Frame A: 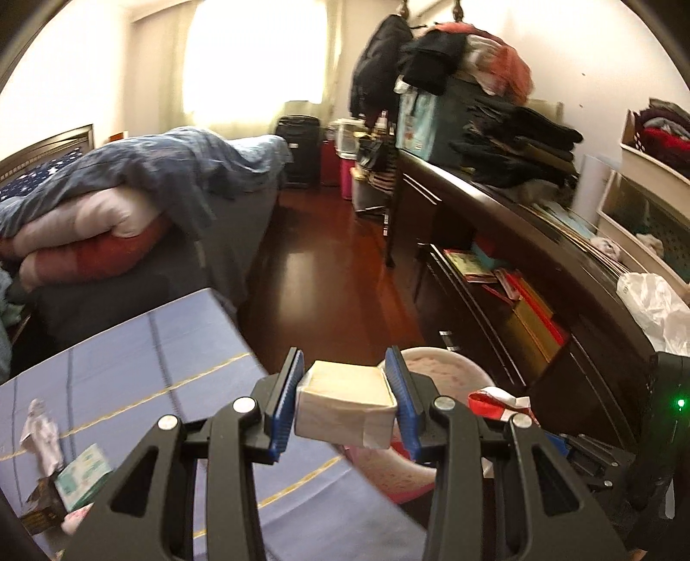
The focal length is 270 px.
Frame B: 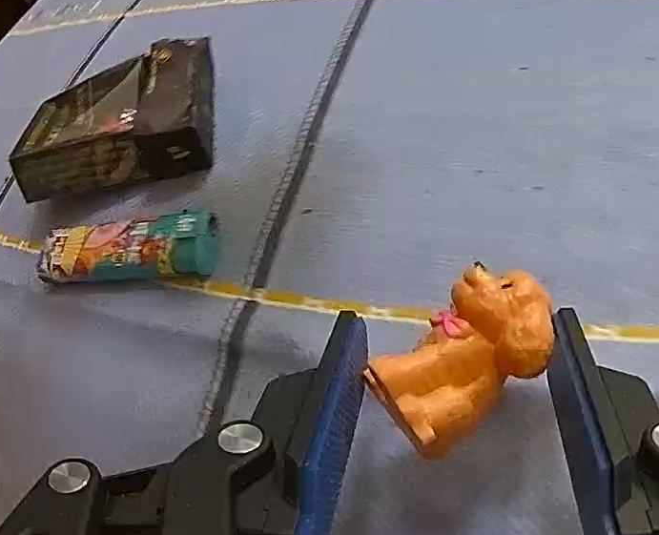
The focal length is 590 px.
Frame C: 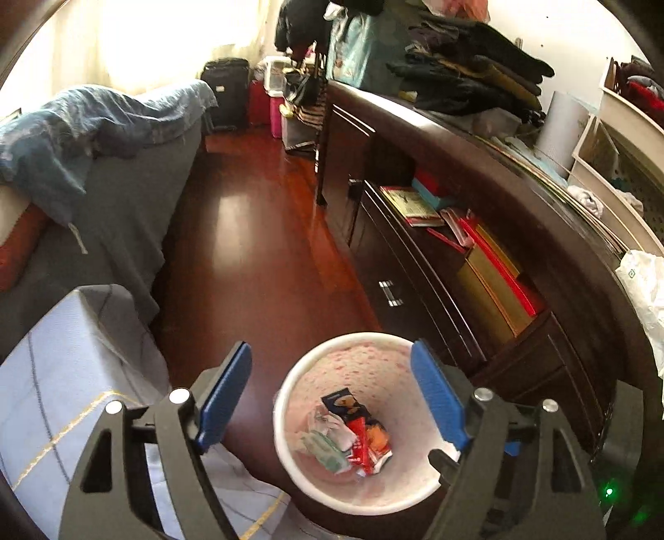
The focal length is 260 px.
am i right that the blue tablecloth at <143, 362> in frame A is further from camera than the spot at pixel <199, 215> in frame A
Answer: no
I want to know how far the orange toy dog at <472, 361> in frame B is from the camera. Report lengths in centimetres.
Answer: 10.8 cm
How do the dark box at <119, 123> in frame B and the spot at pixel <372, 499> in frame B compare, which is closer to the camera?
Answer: the spot at pixel <372, 499> in frame B
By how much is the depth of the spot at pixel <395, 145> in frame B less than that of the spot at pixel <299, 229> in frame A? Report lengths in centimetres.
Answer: 156.9 cm
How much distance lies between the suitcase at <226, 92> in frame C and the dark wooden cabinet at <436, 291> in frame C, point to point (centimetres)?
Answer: 236.1 cm
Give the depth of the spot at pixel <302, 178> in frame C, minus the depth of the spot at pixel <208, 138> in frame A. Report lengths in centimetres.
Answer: 94.3 cm
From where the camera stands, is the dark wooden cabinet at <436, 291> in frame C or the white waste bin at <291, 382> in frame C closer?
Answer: the white waste bin
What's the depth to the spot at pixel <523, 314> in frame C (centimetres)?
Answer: 38.8 cm
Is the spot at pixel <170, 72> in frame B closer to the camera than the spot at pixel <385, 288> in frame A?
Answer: yes
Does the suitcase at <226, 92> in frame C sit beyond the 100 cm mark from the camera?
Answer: yes
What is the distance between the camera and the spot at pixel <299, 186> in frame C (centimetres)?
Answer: 139.0 cm
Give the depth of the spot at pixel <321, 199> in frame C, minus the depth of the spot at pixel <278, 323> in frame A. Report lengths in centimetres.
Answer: 19.2 cm
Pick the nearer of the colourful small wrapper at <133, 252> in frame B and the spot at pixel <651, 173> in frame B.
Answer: the spot at pixel <651, 173> in frame B
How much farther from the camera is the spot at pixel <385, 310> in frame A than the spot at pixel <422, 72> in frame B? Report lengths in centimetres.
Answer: 95.0 cm
